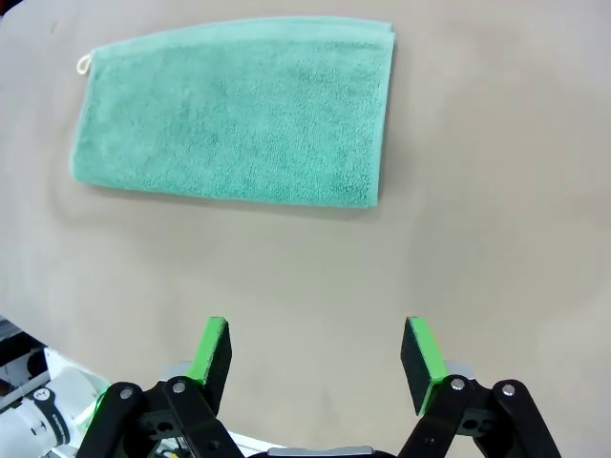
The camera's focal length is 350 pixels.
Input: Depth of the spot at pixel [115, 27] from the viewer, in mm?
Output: 320 mm
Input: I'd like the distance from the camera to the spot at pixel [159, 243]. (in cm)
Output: 34.0 cm
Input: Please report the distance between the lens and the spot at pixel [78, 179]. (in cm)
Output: 34.1 cm
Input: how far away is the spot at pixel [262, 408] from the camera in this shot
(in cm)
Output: 34.2 cm
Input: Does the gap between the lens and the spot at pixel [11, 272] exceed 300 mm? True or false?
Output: True
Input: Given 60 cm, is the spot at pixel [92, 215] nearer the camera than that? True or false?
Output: True
